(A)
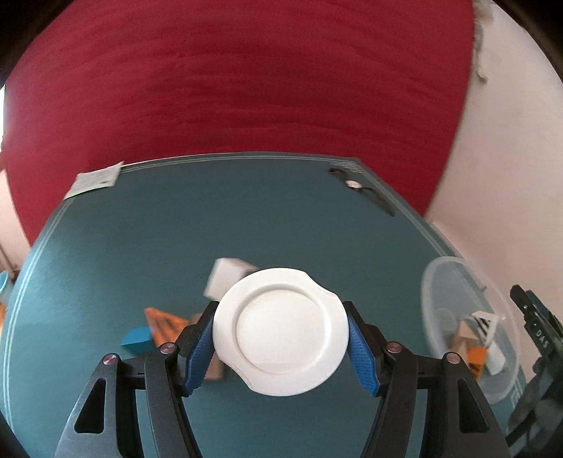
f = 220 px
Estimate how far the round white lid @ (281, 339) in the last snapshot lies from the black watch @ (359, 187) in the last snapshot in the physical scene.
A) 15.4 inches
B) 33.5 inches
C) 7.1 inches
A

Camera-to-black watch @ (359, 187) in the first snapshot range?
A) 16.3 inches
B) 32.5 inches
A

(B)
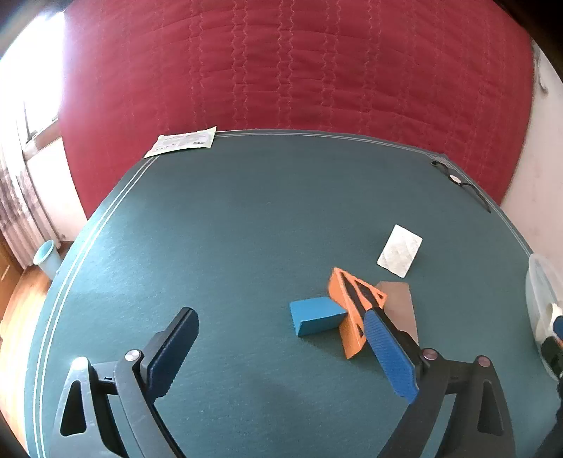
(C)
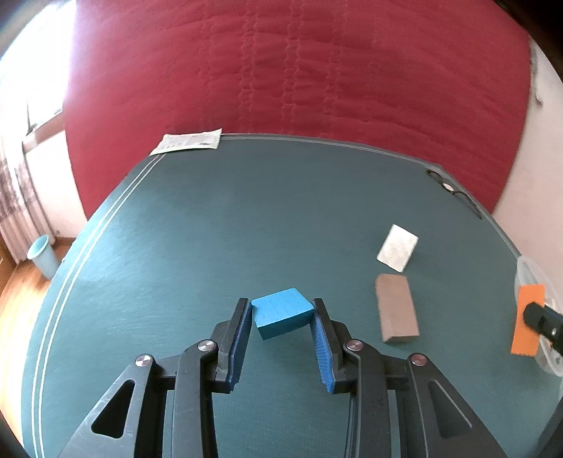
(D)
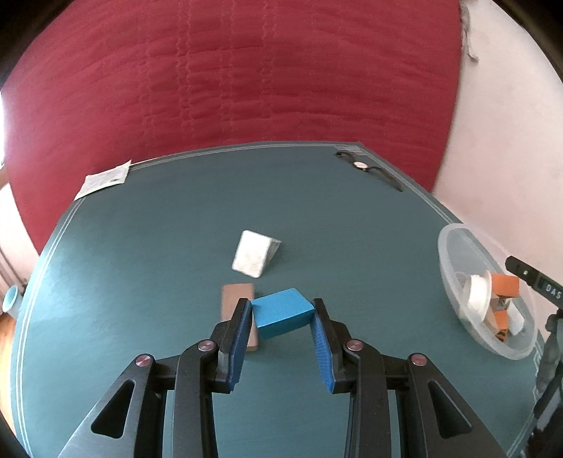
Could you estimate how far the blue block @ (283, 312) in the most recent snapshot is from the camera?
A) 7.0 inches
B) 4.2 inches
B

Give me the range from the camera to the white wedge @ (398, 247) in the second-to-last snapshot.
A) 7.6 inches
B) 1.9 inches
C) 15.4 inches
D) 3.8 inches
A

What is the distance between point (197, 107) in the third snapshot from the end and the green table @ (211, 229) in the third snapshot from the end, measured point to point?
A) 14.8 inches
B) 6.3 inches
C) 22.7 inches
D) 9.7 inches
A

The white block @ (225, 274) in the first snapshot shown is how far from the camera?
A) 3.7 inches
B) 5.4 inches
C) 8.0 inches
C

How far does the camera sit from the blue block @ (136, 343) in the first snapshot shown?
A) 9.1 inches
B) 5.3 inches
B

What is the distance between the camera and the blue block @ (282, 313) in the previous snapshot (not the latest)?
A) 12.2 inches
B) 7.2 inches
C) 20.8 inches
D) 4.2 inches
D

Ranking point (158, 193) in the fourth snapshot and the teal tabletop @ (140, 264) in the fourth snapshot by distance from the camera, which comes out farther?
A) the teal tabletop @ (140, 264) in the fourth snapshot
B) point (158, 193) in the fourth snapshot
B

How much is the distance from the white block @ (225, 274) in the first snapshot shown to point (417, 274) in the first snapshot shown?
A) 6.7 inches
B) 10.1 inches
B

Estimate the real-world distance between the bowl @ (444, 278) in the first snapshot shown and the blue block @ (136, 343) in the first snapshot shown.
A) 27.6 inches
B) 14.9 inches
B

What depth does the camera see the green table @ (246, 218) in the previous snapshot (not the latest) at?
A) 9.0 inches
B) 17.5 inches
A

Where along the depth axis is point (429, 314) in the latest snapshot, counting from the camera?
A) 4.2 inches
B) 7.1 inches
B

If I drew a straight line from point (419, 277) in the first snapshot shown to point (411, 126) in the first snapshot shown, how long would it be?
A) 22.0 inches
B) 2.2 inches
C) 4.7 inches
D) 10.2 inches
A

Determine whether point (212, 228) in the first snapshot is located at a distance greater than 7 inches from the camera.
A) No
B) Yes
B

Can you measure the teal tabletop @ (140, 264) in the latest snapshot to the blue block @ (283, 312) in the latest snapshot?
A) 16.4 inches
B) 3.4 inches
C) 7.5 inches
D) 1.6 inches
C

